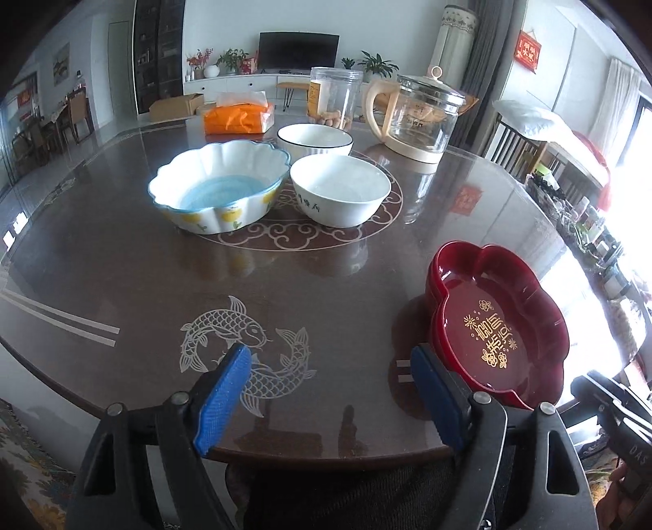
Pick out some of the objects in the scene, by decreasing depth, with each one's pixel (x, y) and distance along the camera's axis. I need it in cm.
cardboard box: [180, 107]; 186.3 cm
orange tissue pack: [246, 118]; 42.5 cm
clear plastic jar: [333, 93]; 42.0 cm
glass teapot: [421, 112]; 39.9 cm
white bowl: [300, 140]; 36.0 cm
white bowl: [334, 191]; 29.8 cm
white bowl: [214, 188]; 29.5 cm

